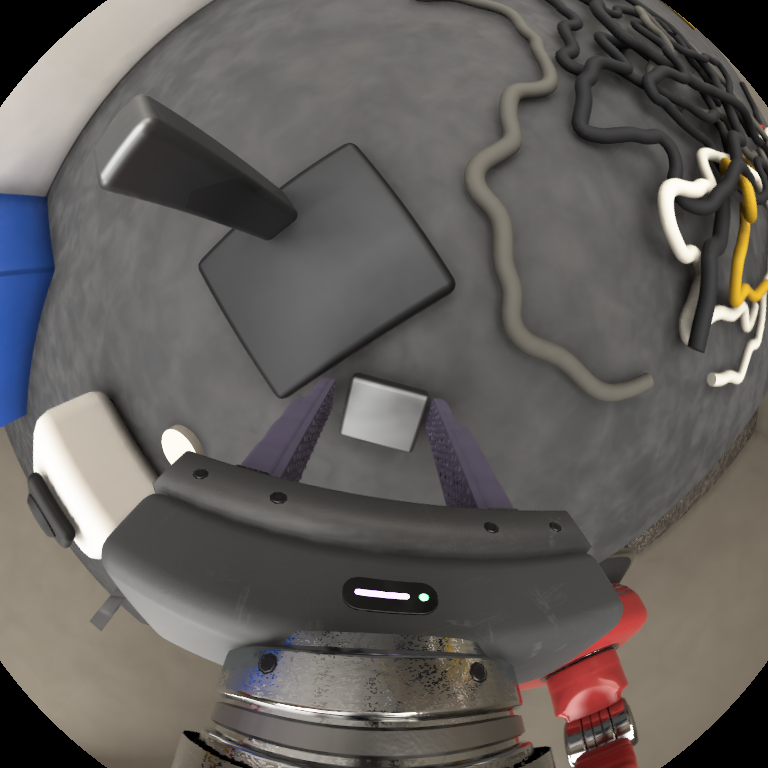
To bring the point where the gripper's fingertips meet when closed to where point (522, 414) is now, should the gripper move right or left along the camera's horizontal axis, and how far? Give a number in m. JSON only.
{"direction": "right", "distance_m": 0.116}

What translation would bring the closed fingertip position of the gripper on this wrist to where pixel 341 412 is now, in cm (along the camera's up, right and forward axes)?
(-0.8, -3.2, 1.9)

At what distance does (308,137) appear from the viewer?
0.541 ft

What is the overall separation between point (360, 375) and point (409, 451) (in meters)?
0.069

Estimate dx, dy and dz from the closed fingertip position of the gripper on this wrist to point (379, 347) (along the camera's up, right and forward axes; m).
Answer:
(0.041, -0.002, 0.002)

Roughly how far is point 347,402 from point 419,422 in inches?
2.16

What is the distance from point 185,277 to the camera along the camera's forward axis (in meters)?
0.204

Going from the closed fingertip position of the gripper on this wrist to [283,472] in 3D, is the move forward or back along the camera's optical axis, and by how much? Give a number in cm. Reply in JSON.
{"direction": "back", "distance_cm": 11.4}

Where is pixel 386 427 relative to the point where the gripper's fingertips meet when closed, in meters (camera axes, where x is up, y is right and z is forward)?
(-0.018, 0.004, 0.002)

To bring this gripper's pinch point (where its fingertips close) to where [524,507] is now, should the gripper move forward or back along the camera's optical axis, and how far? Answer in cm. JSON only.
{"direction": "forward", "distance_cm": 3.4}

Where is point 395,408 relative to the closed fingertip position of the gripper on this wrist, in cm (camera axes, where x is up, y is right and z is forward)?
(-0.3, 1.0, -0.3)

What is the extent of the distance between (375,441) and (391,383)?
0.151 ft

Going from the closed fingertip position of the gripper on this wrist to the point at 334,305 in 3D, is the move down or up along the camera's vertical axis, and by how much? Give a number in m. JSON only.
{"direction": "up", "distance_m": 0.068}

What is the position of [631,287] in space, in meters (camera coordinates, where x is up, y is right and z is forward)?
(0.085, 0.219, 0.175)

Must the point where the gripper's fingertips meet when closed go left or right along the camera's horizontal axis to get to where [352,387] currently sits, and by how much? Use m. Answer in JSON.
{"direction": "left", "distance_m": 0.021}

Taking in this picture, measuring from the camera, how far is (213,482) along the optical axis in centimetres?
6.4

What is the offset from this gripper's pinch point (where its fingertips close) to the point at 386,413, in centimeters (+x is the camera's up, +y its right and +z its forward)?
(-0.7, 0.4, -0.1)

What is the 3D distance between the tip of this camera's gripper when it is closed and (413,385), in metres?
0.029

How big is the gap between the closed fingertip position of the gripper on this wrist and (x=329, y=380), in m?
0.042

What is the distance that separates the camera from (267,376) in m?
0.204
